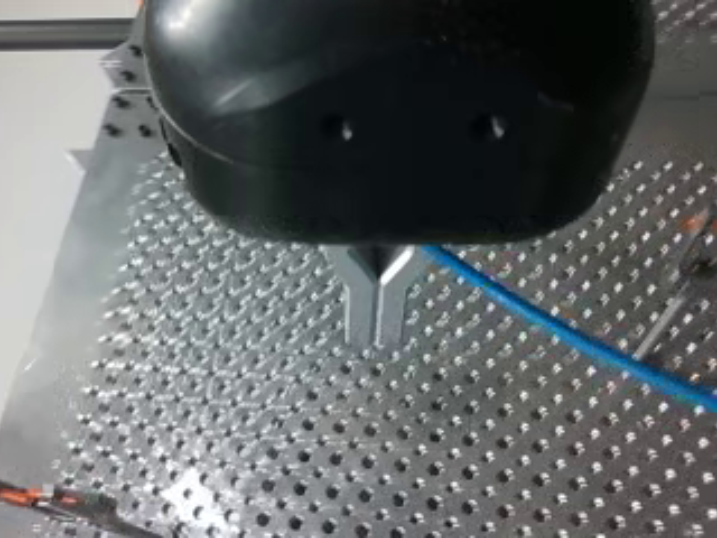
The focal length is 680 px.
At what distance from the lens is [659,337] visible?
435mm

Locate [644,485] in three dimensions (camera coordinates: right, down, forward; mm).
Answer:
(160, 122, 391)

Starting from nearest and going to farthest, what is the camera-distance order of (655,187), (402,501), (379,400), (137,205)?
1. (402,501)
2. (379,400)
3. (655,187)
4. (137,205)

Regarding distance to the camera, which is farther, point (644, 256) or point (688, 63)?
point (688, 63)

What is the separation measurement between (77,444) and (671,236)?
1.364 feet

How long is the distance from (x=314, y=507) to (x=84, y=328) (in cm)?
20.9

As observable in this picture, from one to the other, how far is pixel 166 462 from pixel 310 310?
13.5cm

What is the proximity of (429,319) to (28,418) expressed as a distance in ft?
0.92

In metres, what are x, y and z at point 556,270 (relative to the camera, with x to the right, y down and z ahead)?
(0.131, 0.001, 0.461)

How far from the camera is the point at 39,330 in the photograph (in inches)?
18.97

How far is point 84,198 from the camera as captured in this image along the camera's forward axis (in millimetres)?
535

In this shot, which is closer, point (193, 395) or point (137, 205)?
point (193, 395)

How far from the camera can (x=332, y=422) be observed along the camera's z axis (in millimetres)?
428

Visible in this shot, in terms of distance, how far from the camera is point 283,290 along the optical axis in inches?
18.61

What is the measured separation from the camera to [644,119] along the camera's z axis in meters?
0.52

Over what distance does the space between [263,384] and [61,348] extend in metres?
0.15

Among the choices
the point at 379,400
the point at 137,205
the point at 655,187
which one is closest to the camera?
the point at 379,400

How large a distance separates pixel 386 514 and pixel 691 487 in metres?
0.17

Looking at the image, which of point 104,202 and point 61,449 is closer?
point 61,449

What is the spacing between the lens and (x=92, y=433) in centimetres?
43.4

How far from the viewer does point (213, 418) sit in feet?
1.42

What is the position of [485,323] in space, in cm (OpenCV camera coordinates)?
(8.3, 3.6, 45.0)

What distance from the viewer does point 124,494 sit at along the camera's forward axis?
1.361 ft
